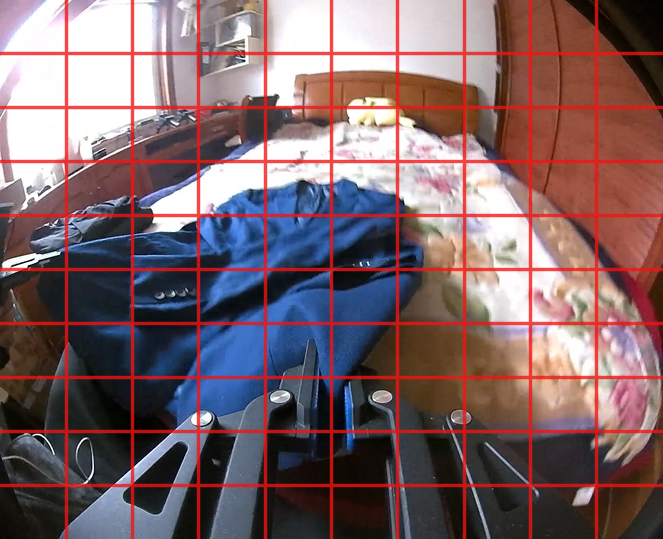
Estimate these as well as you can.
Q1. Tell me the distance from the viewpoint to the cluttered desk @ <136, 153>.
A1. 0.985 m.

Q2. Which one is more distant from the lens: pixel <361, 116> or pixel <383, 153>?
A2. Pixel <361, 116>.

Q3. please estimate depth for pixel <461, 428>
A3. 0.061 m.

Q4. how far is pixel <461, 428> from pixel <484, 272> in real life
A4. 0.425 m.

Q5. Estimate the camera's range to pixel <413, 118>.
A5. 1.570 m.

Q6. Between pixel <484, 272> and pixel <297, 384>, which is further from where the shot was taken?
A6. Pixel <484, 272>.

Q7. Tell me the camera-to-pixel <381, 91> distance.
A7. 1.524 m.

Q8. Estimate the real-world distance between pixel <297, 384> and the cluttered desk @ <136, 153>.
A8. 1.577 m.

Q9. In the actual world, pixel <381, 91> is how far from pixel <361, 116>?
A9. 0.390 m.

